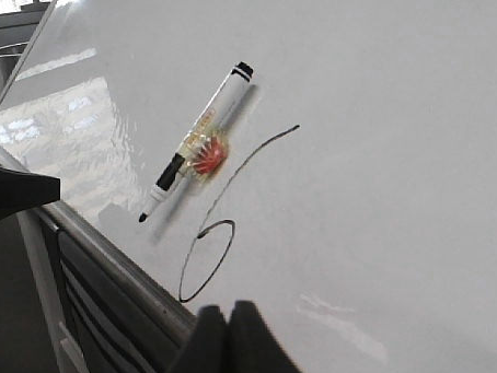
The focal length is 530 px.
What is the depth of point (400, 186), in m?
0.283
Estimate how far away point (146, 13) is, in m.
0.588
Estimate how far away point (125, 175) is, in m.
0.496
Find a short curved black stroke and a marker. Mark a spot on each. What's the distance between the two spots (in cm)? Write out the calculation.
Short curved black stroke: at (203, 231), depth ≈ 38.2 cm
Marker: at (231, 90), depth ≈ 38.9 cm
Offset across the image ≈ 10.4 cm
Depth offset = 38.9 - 38.2 = 0.7 cm
Total distance = sqrt(offset across the image^2 + depth offset^2) = sqrt(10.4^2 + 0.7^2) = 10.4 cm
